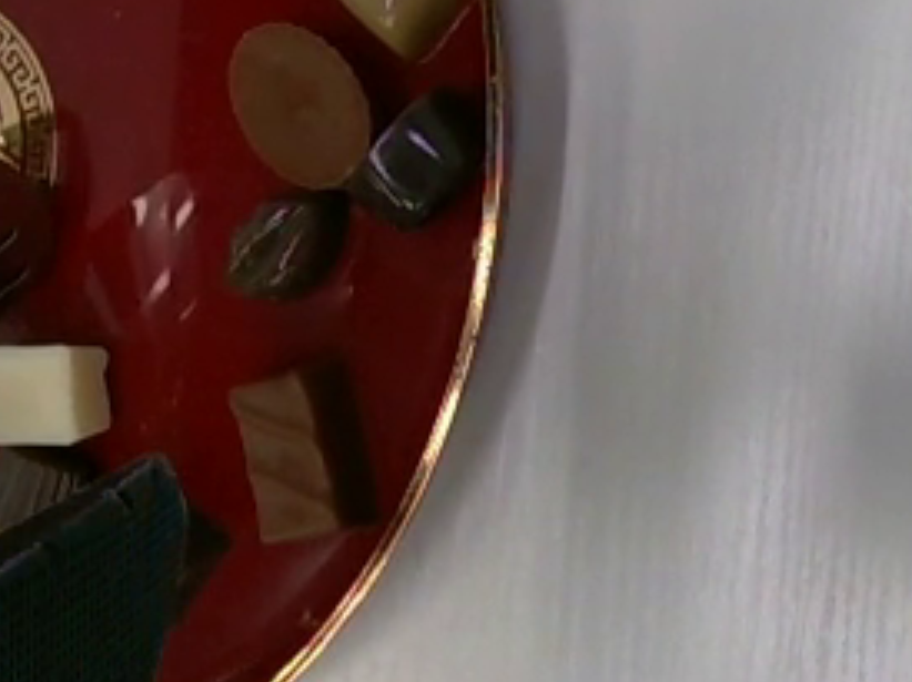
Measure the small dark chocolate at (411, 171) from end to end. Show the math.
Real span ≈ 2.6 cm
Edges: (372, 211), (473, 110)
Span in pixels = √((473 - 372)² + (211 - 110)²) = 143 px
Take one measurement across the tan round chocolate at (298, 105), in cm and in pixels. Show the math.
Real span ≈ 2.5 cm
Edges: (253, 150), (343, 61)
Span in pixels = √((343 - 253)² + (150 - 61)²) = 127 px
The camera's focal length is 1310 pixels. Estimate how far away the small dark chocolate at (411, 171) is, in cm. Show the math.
Distance = focal length · real span / span in pixels = 1310 · 2.6 / 143 = 23.8 cm
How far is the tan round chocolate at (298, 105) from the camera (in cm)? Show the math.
Distance = focal length · real span / span in pixels = 1310 · 2.5 / 127 = 25.8 cm
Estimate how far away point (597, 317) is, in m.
0.255
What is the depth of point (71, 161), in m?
0.286
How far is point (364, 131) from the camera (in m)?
0.246
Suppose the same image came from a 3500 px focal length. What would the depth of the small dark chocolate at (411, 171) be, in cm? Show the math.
Distance = focal length · real span / span in pixels = 3500 · 2.6 / 143 = 63.6 cm
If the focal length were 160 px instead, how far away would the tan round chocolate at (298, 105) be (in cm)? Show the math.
Distance = focal length · real span / span in pixels = 160 · 2.5 / 127 = 3.1 cm
